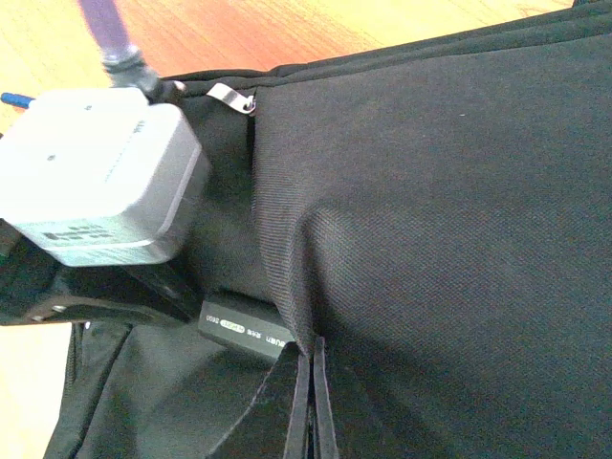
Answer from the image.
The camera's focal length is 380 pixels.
Seen from the camera, the spot at (80, 411) lies at a depth of 7.6 inches.
Seen from the camera, the spot at (66, 190) lies at a depth of 3.4 inches.
Seen from the camera, the spot at (237, 255) lies at a depth of 7.1 inches.
Seen from the camera, the spot at (95, 273) lies at a depth of 5.6 inches.
Seen from the camera, the spot at (343, 417) lies at a depth of 2.4 inches.
Seen from the camera, the spot at (344, 305) lies at a depth of 4.6 inches.
Along the camera's viewing axis, the spot at (34, 234) is 3.8 inches out.
The Euclidean distance from the spot at (237, 255) to the spot at (344, 305) measures 3.1 inches.
